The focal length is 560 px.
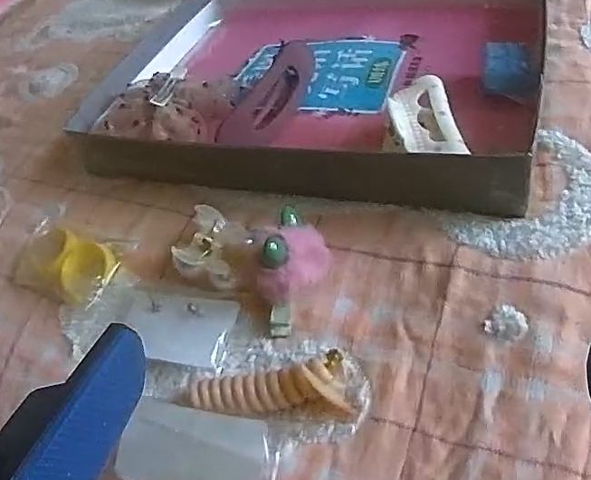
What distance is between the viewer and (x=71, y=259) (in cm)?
31.3

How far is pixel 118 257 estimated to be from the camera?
0.318 meters

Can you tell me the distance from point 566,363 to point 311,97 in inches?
9.46

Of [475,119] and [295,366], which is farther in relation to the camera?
[475,119]

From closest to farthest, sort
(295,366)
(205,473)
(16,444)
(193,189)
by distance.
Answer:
(16,444) → (205,473) → (295,366) → (193,189)

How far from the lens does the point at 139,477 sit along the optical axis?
226 millimetres

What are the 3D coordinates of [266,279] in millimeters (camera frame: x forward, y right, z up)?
(256, -13, -18)

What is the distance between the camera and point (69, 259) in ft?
1.026

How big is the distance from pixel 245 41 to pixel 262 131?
154 mm

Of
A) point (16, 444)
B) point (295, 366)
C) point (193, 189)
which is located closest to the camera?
point (16, 444)

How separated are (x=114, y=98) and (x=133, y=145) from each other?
93 mm

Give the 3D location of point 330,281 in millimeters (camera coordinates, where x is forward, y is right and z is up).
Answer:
(274, 17, -20)

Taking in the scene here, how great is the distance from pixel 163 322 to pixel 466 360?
0.149 m

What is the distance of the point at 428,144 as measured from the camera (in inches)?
10.71

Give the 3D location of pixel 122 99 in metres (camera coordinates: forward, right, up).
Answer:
(0.384, -0.128, 0.099)

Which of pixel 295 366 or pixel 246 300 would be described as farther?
pixel 246 300

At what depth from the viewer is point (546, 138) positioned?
0.954ft

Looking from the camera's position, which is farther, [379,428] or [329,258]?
[329,258]

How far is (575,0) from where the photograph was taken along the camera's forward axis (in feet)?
1.239

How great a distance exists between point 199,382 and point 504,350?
13.6 centimetres

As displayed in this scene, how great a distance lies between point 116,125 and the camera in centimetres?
36.0

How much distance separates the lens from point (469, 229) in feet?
0.876

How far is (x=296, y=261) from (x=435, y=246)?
0.070m
